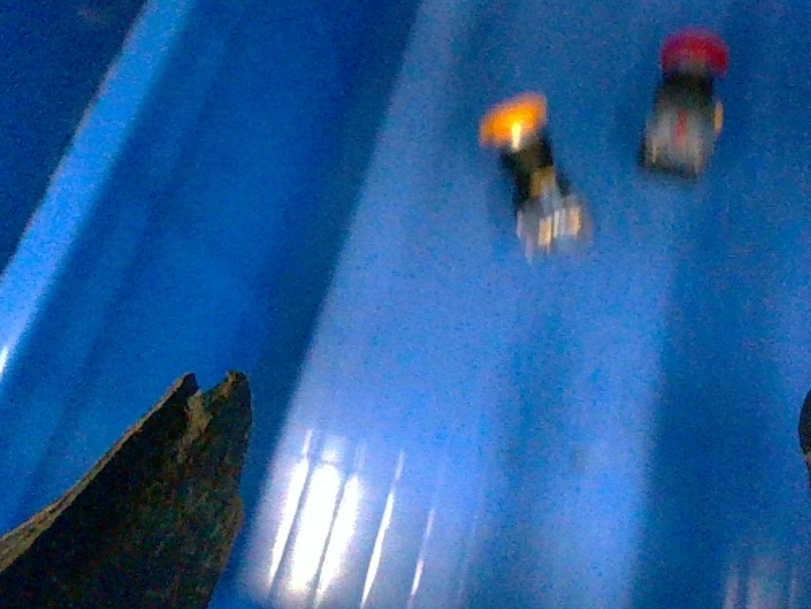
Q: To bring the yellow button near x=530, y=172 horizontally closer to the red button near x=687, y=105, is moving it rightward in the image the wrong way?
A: no
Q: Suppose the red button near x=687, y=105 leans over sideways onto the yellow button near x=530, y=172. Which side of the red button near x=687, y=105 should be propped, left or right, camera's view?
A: left
